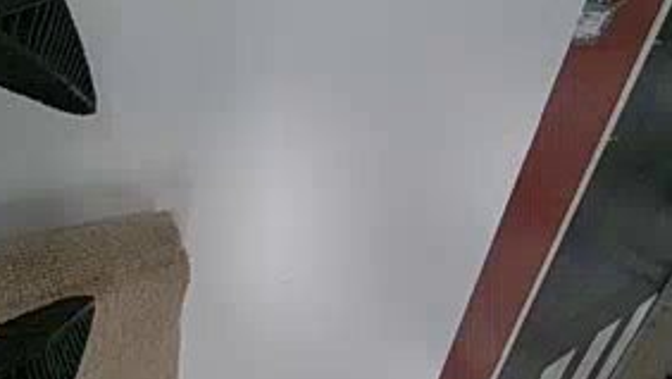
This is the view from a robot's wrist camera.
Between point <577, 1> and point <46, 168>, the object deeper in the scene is point <577, 1>.
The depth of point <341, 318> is 46 centimeters.
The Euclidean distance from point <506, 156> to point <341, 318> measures 22 centimeters.
